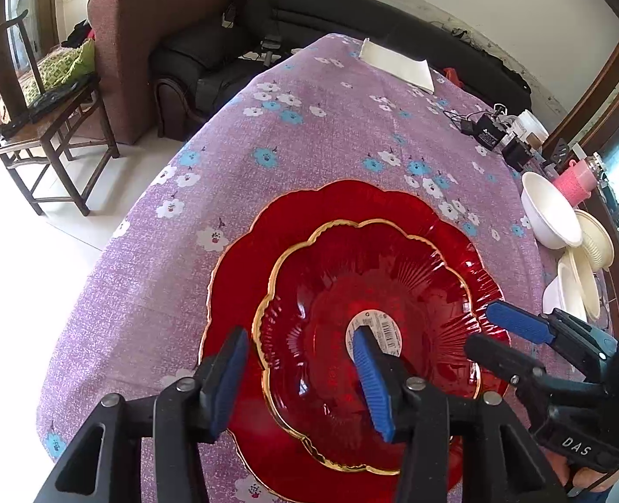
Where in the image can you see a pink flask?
(572, 183)

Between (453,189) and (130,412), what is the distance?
1.158ft

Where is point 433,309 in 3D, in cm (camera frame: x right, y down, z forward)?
(9.5, 4.4, 18.6)

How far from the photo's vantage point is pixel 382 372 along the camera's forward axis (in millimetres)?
82

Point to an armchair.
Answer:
[147, 35]

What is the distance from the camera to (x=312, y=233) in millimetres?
163

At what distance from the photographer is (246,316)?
0.415ft

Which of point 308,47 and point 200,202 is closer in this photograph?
point 200,202

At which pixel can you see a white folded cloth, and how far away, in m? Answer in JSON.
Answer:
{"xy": [398, 66], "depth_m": 0.475}

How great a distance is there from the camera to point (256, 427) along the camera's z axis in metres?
0.099

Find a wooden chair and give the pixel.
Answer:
(42, 114)

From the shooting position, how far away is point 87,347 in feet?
0.367

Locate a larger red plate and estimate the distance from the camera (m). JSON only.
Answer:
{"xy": [255, 248], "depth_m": 0.137}

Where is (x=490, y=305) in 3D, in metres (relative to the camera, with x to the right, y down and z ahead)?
(0.132, 0.038, 0.158)

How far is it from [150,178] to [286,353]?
1.239 meters

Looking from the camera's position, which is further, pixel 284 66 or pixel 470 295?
pixel 284 66

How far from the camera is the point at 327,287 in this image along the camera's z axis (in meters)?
0.173

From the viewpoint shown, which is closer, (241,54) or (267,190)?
(267,190)

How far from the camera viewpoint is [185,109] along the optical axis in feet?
3.388

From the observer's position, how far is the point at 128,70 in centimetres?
74.5

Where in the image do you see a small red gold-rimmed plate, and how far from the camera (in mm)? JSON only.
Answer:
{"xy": [390, 283], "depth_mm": 191}

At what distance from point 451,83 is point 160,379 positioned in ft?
2.591
